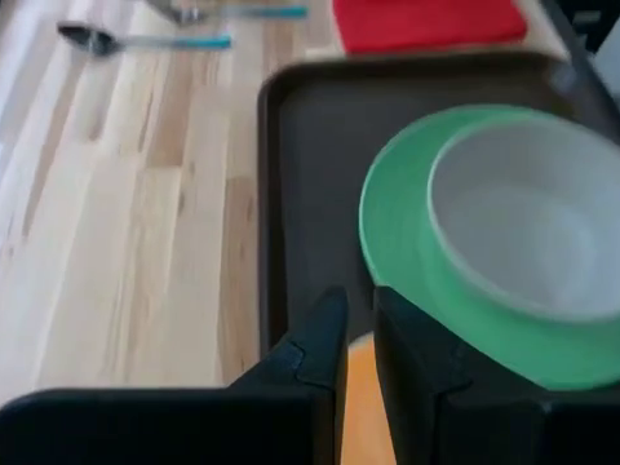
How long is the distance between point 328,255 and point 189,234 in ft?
0.421

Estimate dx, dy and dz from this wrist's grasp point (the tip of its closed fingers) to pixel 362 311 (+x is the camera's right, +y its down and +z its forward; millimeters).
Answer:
(28, 44, 227)

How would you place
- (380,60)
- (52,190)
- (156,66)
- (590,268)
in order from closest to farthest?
(590,268) < (52,190) < (380,60) < (156,66)

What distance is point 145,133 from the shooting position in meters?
0.452

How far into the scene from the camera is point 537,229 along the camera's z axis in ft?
1.170

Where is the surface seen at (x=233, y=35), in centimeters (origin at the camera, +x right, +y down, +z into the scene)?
(-9.7, -25.1, 53.6)

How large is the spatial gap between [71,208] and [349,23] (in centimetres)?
39.2

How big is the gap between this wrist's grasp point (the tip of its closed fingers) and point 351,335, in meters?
0.227

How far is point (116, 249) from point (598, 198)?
41.4 cm

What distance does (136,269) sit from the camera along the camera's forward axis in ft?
1.206

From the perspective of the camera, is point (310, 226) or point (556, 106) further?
point (556, 106)

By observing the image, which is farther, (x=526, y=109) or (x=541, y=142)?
(x=526, y=109)

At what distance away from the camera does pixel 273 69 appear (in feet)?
1.638

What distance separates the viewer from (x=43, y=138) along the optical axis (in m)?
0.453

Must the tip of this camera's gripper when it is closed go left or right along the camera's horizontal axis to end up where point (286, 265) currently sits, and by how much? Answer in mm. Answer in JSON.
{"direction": "left", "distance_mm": 35}

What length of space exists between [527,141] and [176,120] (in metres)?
0.351

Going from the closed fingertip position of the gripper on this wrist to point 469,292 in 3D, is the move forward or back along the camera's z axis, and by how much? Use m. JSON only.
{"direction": "forward", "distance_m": 0.206}

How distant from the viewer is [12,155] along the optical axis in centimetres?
44.3

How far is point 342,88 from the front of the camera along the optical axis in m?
0.475

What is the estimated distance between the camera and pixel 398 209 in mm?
366

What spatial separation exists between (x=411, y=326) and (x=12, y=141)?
1.685 ft

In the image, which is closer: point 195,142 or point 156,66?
point 195,142

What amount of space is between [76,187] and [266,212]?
197mm

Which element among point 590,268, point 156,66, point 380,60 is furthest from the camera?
point 156,66

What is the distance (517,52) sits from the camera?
0.470 meters

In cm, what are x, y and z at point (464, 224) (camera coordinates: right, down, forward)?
(13.5, -0.7, 35.9)

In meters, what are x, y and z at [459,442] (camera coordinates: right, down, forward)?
(0.021, 0.029, 0.056)
